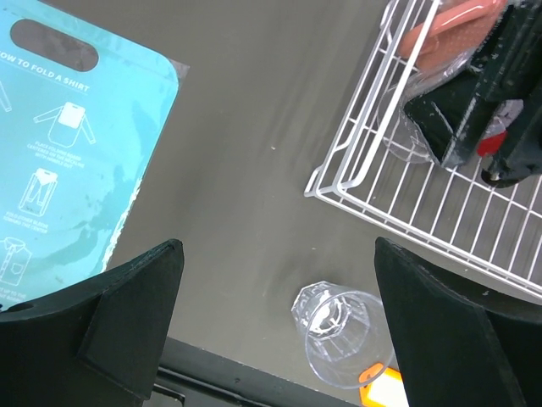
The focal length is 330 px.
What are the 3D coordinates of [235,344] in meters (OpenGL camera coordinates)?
(-0.043, -0.150, -0.353)

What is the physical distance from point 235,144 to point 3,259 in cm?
25.3

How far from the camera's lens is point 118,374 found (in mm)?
92

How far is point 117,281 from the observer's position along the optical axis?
0.312 feet

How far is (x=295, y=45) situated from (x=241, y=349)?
34.2 centimetres

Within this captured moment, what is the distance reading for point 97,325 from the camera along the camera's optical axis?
82 millimetres

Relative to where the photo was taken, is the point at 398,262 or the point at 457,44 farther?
the point at 457,44

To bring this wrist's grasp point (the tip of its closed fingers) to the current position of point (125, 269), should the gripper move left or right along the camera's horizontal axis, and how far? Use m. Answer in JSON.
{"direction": "left", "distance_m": 0.049}

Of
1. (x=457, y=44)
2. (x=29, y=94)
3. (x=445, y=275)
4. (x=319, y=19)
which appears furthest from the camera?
(x=319, y=19)

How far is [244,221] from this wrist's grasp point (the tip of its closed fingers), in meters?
0.212

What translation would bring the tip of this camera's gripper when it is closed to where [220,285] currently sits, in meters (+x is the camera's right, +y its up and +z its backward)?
(-0.059, -0.067, -0.203)

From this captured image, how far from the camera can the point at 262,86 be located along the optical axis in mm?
366

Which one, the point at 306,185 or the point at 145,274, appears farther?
the point at 306,185

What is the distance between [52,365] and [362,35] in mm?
424

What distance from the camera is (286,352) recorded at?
1.187 feet

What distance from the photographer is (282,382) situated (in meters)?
0.364

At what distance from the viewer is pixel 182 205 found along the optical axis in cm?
34.8

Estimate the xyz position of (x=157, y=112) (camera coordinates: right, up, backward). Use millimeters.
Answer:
(-123, 96, -346)

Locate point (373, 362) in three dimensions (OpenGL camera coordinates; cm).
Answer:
(11.2, -18.2, -37.8)

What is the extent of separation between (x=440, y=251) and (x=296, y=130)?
0.208 m

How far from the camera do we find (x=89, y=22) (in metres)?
0.338

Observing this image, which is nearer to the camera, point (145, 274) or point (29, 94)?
point (145, 274)

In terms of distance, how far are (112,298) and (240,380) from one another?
316 millimetres

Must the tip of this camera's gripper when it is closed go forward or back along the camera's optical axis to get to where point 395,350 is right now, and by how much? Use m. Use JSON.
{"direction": "back", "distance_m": 0.028}

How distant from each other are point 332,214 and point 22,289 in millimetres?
323

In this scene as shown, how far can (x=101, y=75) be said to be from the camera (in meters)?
0.337

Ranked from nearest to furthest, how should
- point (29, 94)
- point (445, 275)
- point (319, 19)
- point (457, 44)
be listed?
point (445, 275)
point (457, 44)
point (29, 94)
point (319, 19)
